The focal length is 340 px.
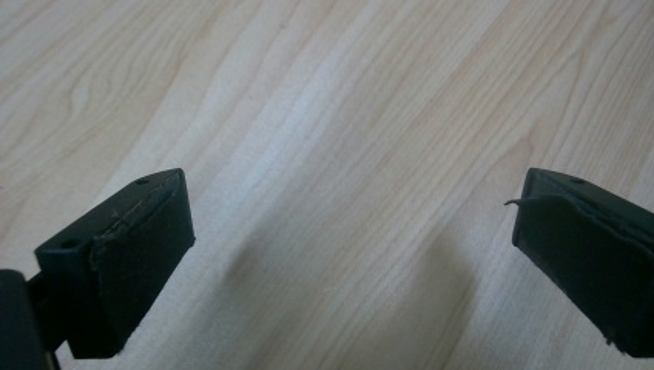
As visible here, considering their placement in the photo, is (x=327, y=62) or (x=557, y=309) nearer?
(x=557, y=309)

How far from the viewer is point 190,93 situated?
13.7 cm

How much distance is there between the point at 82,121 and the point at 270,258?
0.315 ft

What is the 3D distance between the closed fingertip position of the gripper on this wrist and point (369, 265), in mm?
25

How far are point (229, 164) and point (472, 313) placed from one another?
3.87 inches

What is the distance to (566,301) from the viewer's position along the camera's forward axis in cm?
10.7

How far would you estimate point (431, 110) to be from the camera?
133mm

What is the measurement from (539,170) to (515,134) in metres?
0.05

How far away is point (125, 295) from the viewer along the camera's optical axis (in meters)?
0.06

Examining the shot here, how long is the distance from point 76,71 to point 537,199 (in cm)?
17.7

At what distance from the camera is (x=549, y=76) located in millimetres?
139

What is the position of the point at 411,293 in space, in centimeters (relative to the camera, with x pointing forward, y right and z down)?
(10.9, 2.7, 3.5)

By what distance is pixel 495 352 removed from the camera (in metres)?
0.10

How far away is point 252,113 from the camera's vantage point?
13.4 cm

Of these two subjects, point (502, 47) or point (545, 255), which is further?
point (502, 47)

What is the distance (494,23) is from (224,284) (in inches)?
6.15

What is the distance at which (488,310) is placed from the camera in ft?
0.35

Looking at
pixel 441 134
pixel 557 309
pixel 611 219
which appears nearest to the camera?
pixel 611 219

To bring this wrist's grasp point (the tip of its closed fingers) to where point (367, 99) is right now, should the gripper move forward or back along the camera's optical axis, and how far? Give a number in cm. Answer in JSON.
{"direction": "forward", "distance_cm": 2.4}

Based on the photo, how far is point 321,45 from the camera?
146 mm

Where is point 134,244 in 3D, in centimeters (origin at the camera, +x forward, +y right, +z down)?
(6.6, -3.8, 1.2)

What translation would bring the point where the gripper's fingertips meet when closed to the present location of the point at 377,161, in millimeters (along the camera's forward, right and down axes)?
(14, 9, -11)

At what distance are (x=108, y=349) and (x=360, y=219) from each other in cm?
7.9

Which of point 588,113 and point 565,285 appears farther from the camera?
point 588,113

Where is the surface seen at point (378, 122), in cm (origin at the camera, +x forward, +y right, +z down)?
(13.1, 2.0, -2.5)

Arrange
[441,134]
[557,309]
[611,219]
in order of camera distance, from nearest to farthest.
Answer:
[611,219], [557,309], [441,134]

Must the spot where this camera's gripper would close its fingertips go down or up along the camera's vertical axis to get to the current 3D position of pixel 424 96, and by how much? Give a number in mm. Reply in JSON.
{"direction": "up", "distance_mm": 38}
